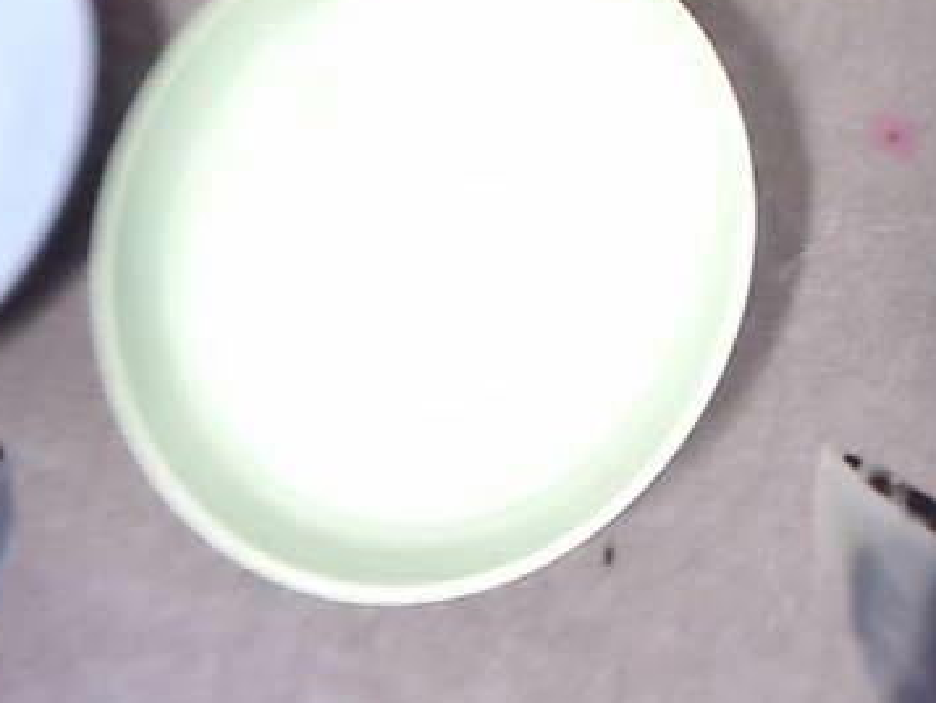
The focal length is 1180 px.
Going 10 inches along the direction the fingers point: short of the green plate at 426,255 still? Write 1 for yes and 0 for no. 0
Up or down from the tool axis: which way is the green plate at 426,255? down
